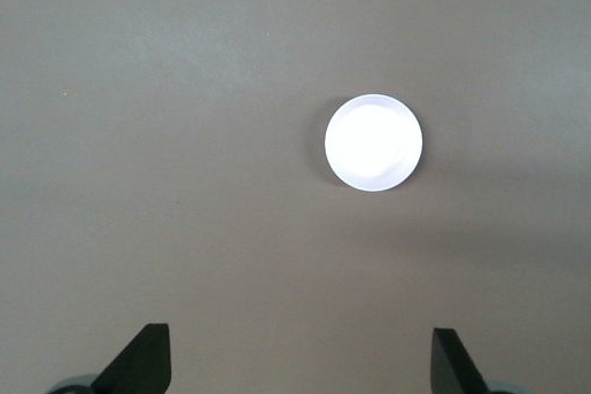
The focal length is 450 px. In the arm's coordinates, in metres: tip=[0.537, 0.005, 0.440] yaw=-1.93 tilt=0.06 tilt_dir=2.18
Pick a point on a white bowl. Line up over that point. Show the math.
White bowl: at (373, 133)
Where the gripper would land: (334, 184)
Error right in the picture ≈ 0.053 m
Error up in the picture ≈ 0.068 m
Picture right, in the arm's axes = (cos(yaw), sin(yaw)) = (cos(-1.93), sin(-1.93)) = (-0.352, -0.936)
Picture up, in the arm's axes = (-sin(yaw), cos(yaw)) = (0.936, -0.352)
Move = error right × picture right + error up × picture up = 0.053 × (-0.352, -0.936) + 0.068 × (0.936, -0.352) = (0.045, -0.074) m
Goal = tip + move = (0.537, 0.005) + (0.045, -0.074) = (0.582, -0.069) m
Distance to move = √(0.045² + (-0.074)²) = 0.087 m
Lined up before the move (within 0.02 m)? 0.087 ≥ 0.02, so no
